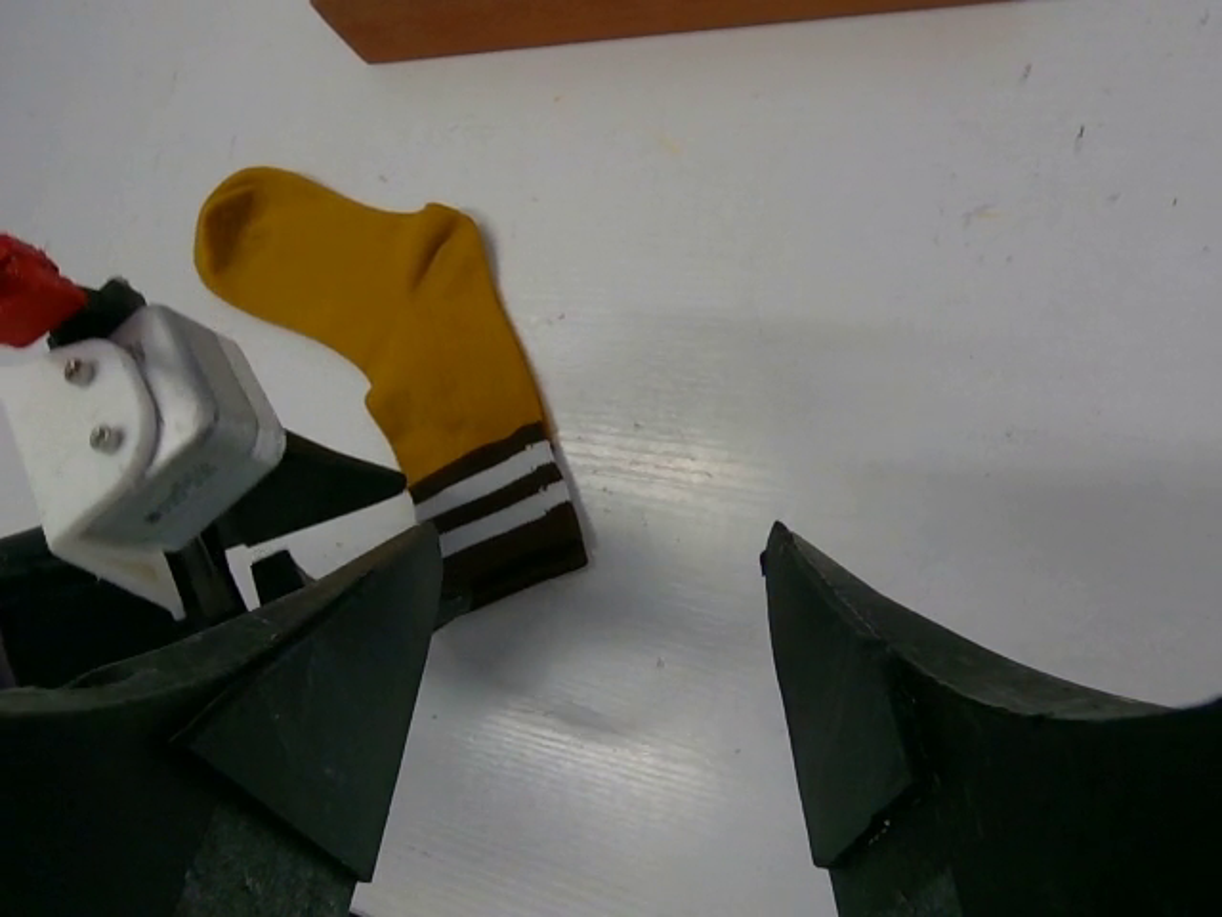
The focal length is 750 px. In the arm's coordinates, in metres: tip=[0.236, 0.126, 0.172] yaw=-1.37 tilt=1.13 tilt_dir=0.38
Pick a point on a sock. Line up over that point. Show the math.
Sock: pixel (392, 287)
Going straight down, the gripper lands at: (766, 585)
Offset right in the picture: about -0.185 m
Offset up in the picture: about 0.153 m
Picture right, in the arm's axes = (cos(yaw), sin(yaw)) = (cos(-1.37), sin(-1.37)) = (0.199, -0.980)
Picture up, in the arm's axes = (-sin(yaw), cos(yaw)) = (0.980, 0.199)
Move = offset right * picture right + offset up * picture up = -0.185 * (0.199, -0.980) + 0.153 * (0.980, 0.199) = (0.113, 0.212) m
New position = tip + move = (0.236, 0.126) + (0.113, 0.212) = (0.349, 0.338) m
Length of the move = sqrt(0.113^2 + 0.212^2) = 0.240 m
Already lined up (within 0.02 m)? 0.240 >= 0.02, so no
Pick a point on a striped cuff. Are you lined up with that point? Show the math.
Striped cuff: pixel (499, 505)
Going straight down, the gripper lands at: (766, 585)
Offset right in the picture: about -0.120 m
Offset up in the picture: about 0.038 m
Picture right, in the arm's axes = (cos(yaw), sin(yaw)) = (cos(-1.37), sin(-1.37)) = (0.199, -0.980)
Picture up, in the arm's axes = (-sin(yaw), cos(yaw)) = (0.980, 0.199)
Move = offset right * picture right + offset up * picture up = -0.120 * (0.199, -0.980) + 0.038 * (0.980, 0.199) = (0.013, 0.125) m
New position = tip + move = (0.236, 0.126) + (0.013, 0.125) = (0.249, 0.251) m
Length of the move = sqrt(0.013^2 + 0.125^2) = 0.126 m
Lined up (within 0.02 m)? 0.126 >= 0.02, so no
